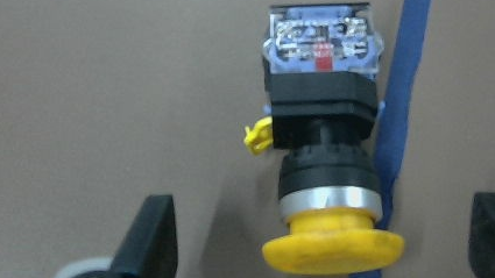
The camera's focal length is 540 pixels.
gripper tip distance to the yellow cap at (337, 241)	23 millimetres
